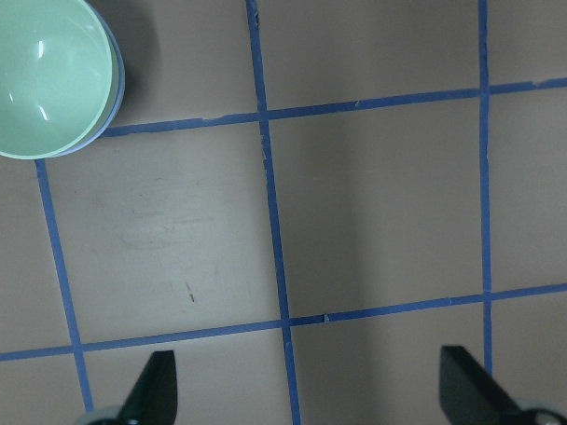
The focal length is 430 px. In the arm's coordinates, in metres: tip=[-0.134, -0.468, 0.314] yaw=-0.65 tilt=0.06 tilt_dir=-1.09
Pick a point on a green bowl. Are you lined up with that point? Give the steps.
Green bowl: pixel (46, 77)
Going straight down, the gripper lands at: (268, 214)
Offset right in the picture: about -0.222 m
Offset up in the picture: about 0.148 m
Picture right, in the arm's axes = (cos(yaw), sin(yaw)) = (cos(-0.65), sin(-0.65)) = (0.796, -0.605)
Picture up, in the arm's axes = (-sin(yaw), cos(yaw)) = (0.605, 0.796)
Move = offset right * picture right + offset up * picture up = -0.222 * (0.796, -0.605) + 0.148 * (0.605, 0.796) = (-0.087, 0.252) m
Goal = tip + move = (-0.134, -0.468) + (-0.087, 0.252) = (-0.221, -0.216) m
Distance to move = sqrt((-0.087)^2 + 0.252^2) = 0.267 m
Lined up (within 0.02 m)? 0.267 >= 0.02, so no
